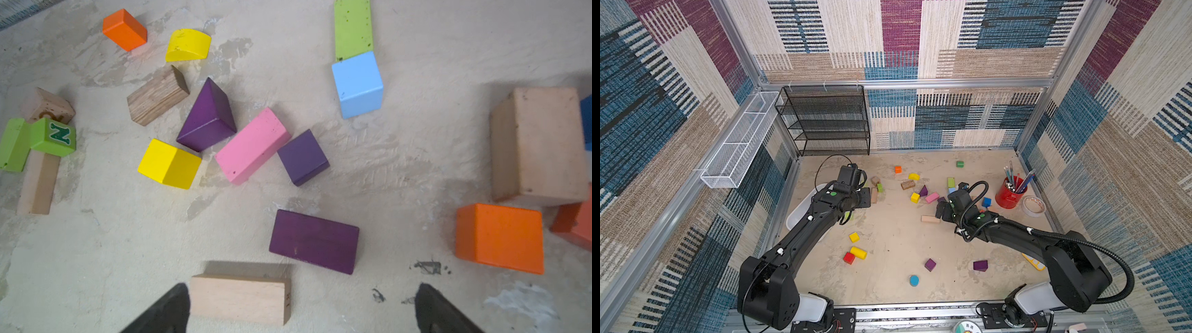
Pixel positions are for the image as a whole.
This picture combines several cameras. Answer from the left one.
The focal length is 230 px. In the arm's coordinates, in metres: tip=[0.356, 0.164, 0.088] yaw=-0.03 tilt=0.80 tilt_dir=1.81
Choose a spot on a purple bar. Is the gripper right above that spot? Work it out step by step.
Purple bar: pixel (313, 241)
Going straight down, the gripper lands at: (332, 279)
Offset right in the picture: about -0.010 m
Offset up in the picture: about 0.024 m
Picture right, in the arm's axes = (cos(yaw), sin(yaw)) = (cos(-0.03), sin(-0.03)) = (1.000, -0.030)
Picture up, in the arm's axes = (-sin(yaw), cos(yaw)) = (0.030, 1.000)
Move = offset right * picture right + offset up * picture up = -0.010 * (1.000, -0.030) + 0.024 * (0.030, 1.000) = (-0.009, 0.024) m
Target = tip + move = (0.356, 0.164) + (-0.009, 0.024) = (0.347, 0.188) m
Distance to move = sqrt((-0.009)^2 + 0.024^2) = 0.026 m
Lined up (within 0.02 m)? 0.026 >= 0.02, so no
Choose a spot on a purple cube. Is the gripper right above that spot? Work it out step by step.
Purple cube: pixel (302, 157)
Going straight down, the gripper lands at: (332, 279)
Offset right in the picture: about -0.017 m
Offset up in the picture: about 0.082 m
Picture right, in the arm's axes = (cos(yaw), sin(yaw)) = (cos(-0.03), sin(-0.03)) = (1.000, -0.030)
Picture up, in the arm's axes = (-sin(yaw), cos(yaw)) = (0.030, 1.000)
Move = offset right * picture right + offset up * picture up = -0.017 * (1.000, -0.030) + 0.082 * (0.030, 1.000) = (-0.015, 0.083) m
Target = tip + move = (0.356, 0.164) + (-0.015, 0.083) = (0.341, 0.247) m
Distance to move = sqrt((-0.015)^2 + 0.083^2) = 0.084 m
Lined up (within 0.02 m)? 0.084 >= 0.02, so no
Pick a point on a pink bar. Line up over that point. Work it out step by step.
Pink bar: pixel (252, 145)
Going straight down, the gripper lands at: (332, 279)
Offset right in the picture: about -0.061 m
Offset up in the picture: about 0.095 m
Picture right, in the arm's axes = (cos(yaw), sin(yaw)) = (cos(-0.03), sin(-0.03)) = (1.000, -0.030)
Picture up, in the arm's axes = (-sin(yaw), cos(yaw)) = (0.030, 1.000)
Move = offset right * picture right + offset up * picture up = -0.061 * (1.000, -0.030) + 0.095 * (0.030, 1.000) = (-0.058, 0.097) m
Target = tip + move = (0.356, 0.164) + (-0.058, 0.097) = (0.298, 0.261) m
Distance to move = sqrt((-0.058)^2 + 0.097^2) = 0.113 m
Lined up to begin with (within 0.02 m)? 0.113 >= 0.02, so no
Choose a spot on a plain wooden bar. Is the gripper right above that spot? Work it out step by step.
Plain wooden bar: pixel (240, 299)
Going straight down, the gripper lands at: (332, 279)
Offset right in the picture: about -0.065 m
Offset up in the picture: about -0.013 m
Picture right, in the arm's axes = (cos(yaw), sin(yaw)) = (cos(-0.03), sin(-0.03)) = (1.000, -0.030)
Picture up, in the arm's axes = (-sin(yaw), cos(yaw)) = (0.030, 1.000)
Move = offset right * picture right + offset up * picture up = -0.065 * (1.000, -0.030) + (-0.013) * (0.030, 1.000) = (-0.065, -0.011) m
Target = tip + move = (0.356, 0.164) + (-0.065, -0.011) = (0.291, 0.153) m
Distance to move = sqrt((-0.065)^2 + (-0.011)^2) = 0.066 m
Lined up (within 0.02 m)? 0.066 >= 0.02, so no
